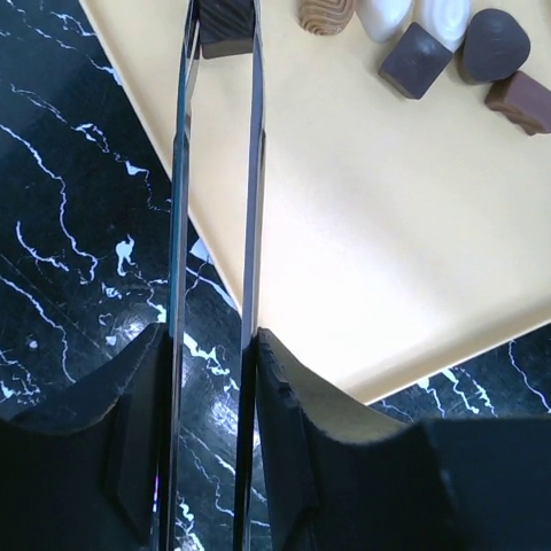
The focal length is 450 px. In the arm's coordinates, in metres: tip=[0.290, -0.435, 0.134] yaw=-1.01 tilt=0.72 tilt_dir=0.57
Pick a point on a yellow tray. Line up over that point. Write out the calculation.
Yellow tray: at (424, 224)
Going straight down, the gripper lands at: (214, 283)
Gap right in the picture ≈ 0.118 m
Gap up in the picture ≈ 0.037 m
Picture right, in the arm's axes = (cos(yaw), sin(yaw)) = (cos(-1.01), sin(-1.01)) = (0.532, -0.847)
Picture up, in the arm's axes = (-sin(yaw), cos(yaw)) = (0.847, 0.532)
Move = gap right · picture right + gap up · picture up = 0.118 · (0.532, -0.847) + 0.037 · (0.847, 0.532) = (0.094, -0.080) m
Target = tip + move = (0.290, -0.435) + (0.094, -0.080) = (0.384, -0.515) m
Distance to move = √(0.094² + (-0.080)²) = 0.123 m
Lined up before moving (within 0.02 m)? 0.123 ≥ 0.02, so no
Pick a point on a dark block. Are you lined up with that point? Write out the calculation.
Dark block: at (497, 46)
Going straight down, the gripper lands at: (214, 283)
Gap right in the picture ≈ 0.138 m
Gap up in the picture ≈ 0.125 m
Picture right, in the arm's axes = (cos(yaw), sin(yaw)) = (cos(-1.01), sin(-1.01)) = (0.532, -0.847)
Picture up, in the arm's axes = (-sin(yaw), cos(yaw)) = (0.847, 0.532)
Move = gap right · picture right + gap up · picture up = 0.138 · (0.532, -0.847) + 0.125 · (0.847, 0.532) = (0.179, -0.050) m
Target = tip + move = (0.290, -0.435) + (0.179, -0.050) = (0.469, -0.485) m
Distance to move = √(0.179² + (-0.050)²) = 0.186 m
Lined up (within 0.02 m)? 0.186 ≥ 0.02, so no
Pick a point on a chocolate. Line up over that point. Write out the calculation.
Chocolate: at (520, 98)
Going straight down, the gripper lands at: (214, 283)
Gap right in the picture ≈ 0.153 m
Gap up in the picture ≈ 0.102 m
Picture right, in the arm's axes = (cos(yaw), sin(yaw)) = (cos(-1.01), sin(-1.01)) = (0.532, -0.847)
Picture up, in the arm's axes = (-sin(yaw), cos(yaw)) = (0.847, 0.532)
Move = gap right · picture right + gap up · picture up = 0.153 · (0.532, -0.847) + 0.102 · (0.847, 0.532) = (0.168, -0.075) m
Target = tip + move = (0.290, -0.435) + (0.168, -0.075) = (0.458, -0.510) m
Distance to move = √(0.168² + (-0.075)²) = 0.184 m
Lined up before moving (within 0.02 m)? 0.184 ≥ 0.02, so no
